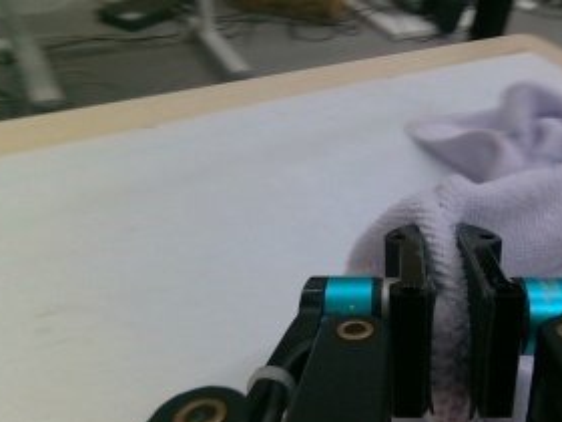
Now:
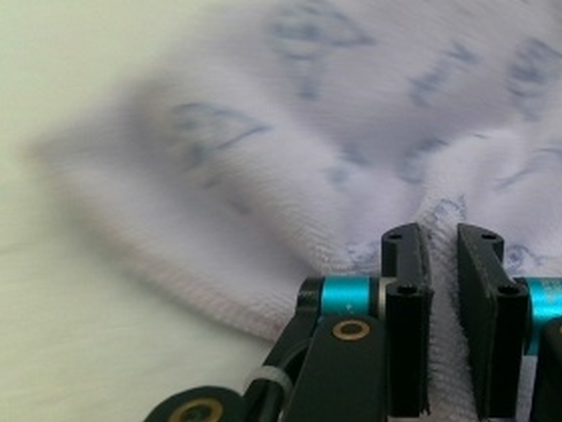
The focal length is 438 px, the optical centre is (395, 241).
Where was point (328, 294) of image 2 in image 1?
moved
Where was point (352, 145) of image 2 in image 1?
hidden
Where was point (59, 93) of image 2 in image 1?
[203, 328]
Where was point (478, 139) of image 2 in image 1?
hidden
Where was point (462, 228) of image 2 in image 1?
moved
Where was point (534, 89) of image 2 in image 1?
out of view
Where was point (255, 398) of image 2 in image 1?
on the gripper
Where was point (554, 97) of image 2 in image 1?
out of view
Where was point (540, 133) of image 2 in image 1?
out of view
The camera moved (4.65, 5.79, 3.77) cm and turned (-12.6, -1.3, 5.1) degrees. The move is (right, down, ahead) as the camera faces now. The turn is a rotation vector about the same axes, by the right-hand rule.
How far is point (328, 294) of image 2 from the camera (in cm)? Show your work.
In image 1: it moved, so can't triangulate
Depth by eye ≈ 8.3 cm
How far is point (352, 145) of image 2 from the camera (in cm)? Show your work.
In image 1: hidden, so can't triangulate
Depth by eye ≈ 13.0 cm
